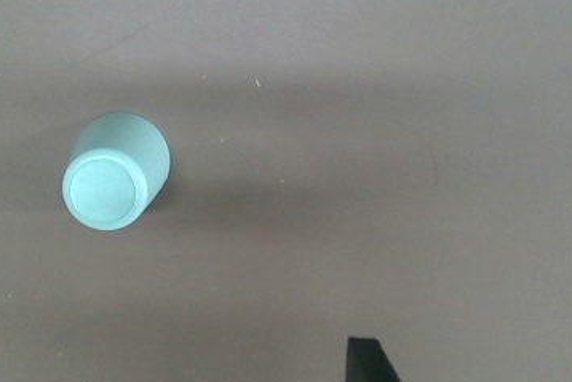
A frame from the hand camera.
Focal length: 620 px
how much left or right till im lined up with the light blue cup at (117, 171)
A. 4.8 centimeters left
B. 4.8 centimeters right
A. 4.8 centimeters left

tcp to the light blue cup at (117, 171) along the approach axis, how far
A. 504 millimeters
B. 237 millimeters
B. 237 millimeters

